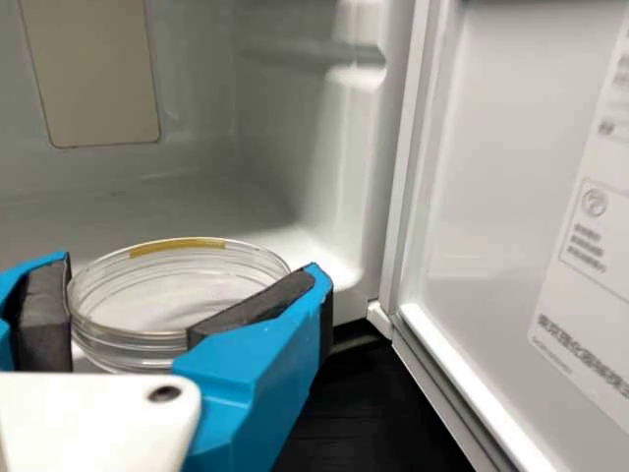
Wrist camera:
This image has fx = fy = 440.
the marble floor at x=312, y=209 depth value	Marble floor not found.
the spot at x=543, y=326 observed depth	18 cm.
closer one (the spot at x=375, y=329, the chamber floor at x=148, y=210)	The spot at x=375, y=329.
